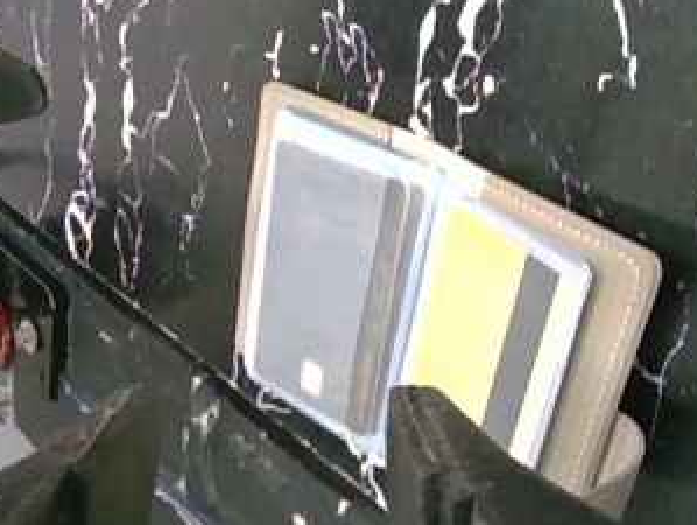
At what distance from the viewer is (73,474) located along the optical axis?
101 mm

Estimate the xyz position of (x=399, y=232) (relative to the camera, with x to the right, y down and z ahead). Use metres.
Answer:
(0.015, -0.009, 0.267)

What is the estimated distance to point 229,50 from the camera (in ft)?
1.092

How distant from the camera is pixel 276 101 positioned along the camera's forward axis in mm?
308

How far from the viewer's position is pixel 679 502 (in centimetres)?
22.8

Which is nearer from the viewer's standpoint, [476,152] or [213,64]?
[476,152]

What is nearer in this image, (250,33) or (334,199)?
(334,199)

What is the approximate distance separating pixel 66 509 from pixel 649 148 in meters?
0.169

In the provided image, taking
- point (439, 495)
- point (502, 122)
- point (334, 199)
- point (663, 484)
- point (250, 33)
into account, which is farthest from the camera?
point (250, 33)

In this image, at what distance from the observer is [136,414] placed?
0.136 m

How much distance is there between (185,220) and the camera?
0.372 metres

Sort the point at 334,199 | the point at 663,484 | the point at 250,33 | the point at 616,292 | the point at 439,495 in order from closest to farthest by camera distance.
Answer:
1. the point at 439,495
2. the point at 616,292
3. the point at 663,484
4. the point at 334,199
5. the point at 250,33

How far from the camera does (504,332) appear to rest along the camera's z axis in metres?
0.237

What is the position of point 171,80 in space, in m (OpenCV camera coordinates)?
(-0.070, -0.072, 0.364)

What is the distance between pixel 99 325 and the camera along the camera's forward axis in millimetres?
449

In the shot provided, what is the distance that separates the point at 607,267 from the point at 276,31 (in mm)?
154

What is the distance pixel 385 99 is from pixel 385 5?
0.089 ft

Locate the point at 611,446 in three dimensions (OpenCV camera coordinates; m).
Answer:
(0.063, 0.044, 0.221)

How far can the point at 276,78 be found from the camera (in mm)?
317

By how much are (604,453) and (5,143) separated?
0.378 m

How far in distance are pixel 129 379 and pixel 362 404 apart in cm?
18.0

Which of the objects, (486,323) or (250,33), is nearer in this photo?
(486,323)

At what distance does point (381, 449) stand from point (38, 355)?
0.882 feet
